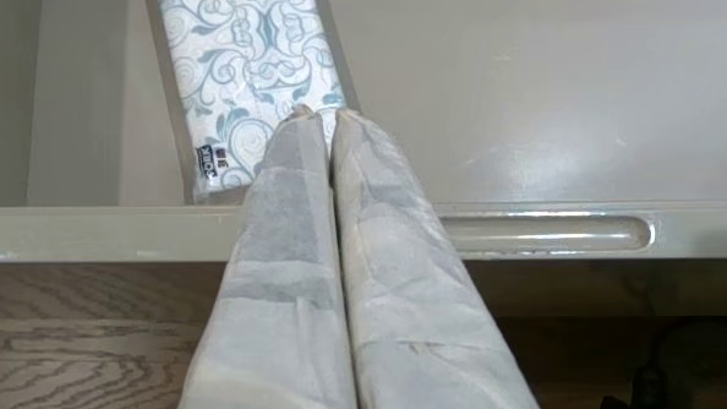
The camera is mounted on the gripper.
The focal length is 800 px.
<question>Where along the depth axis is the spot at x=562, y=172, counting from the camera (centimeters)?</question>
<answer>About 52.5 cm</answer>
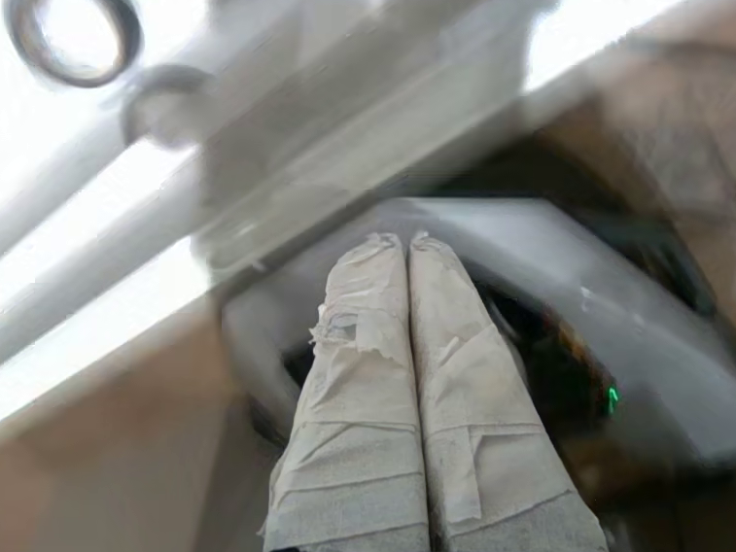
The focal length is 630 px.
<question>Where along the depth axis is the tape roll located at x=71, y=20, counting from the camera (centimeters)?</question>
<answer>About 30.1 cm</answer>
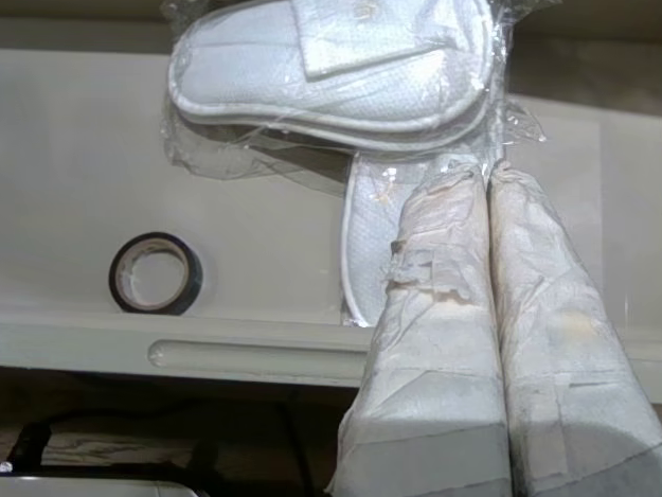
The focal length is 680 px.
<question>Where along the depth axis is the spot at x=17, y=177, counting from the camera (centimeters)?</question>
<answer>About 52.7 cm</answer>
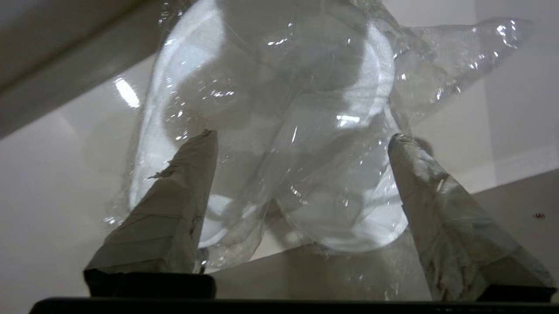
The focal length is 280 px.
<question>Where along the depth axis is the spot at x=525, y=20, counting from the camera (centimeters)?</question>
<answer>About 16.4 cm</answer>
